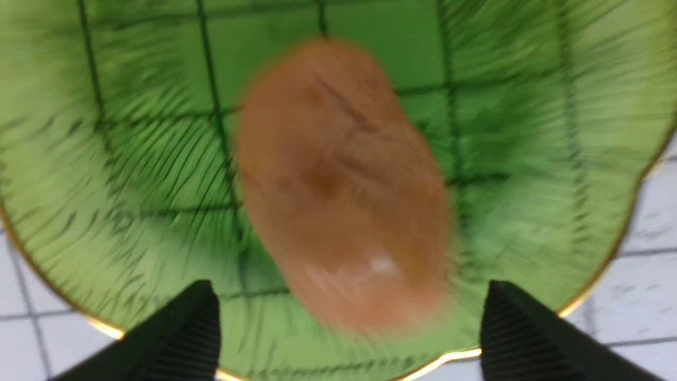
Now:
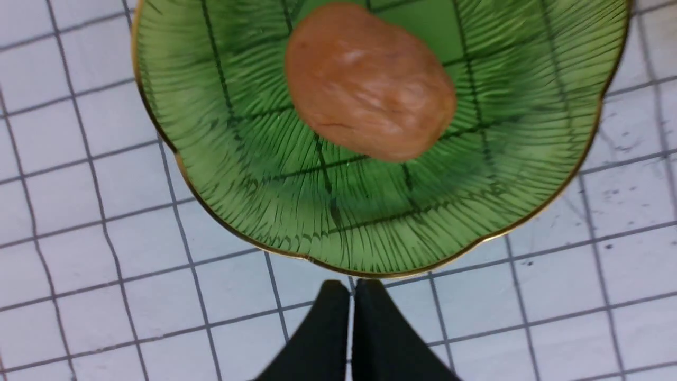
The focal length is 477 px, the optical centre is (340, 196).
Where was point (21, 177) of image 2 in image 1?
out of view
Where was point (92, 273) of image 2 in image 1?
out of view
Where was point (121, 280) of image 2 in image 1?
out of view
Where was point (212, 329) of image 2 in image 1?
out of view
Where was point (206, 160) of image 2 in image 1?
[49, 184]
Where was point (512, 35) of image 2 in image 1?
[520, 62]
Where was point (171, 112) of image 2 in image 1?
out of view
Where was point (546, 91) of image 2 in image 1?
[552, 150]
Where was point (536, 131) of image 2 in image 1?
[530, 203]
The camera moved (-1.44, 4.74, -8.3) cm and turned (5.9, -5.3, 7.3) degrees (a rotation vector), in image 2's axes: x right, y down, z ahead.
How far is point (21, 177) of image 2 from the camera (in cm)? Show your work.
Same point in image 1: out of view, so can't triangulate
Estimated depth: about 30.7 cm
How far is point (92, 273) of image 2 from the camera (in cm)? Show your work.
Same point in image 1: out of view, so can't triangulate
Estimated depth: about 30.7 cm
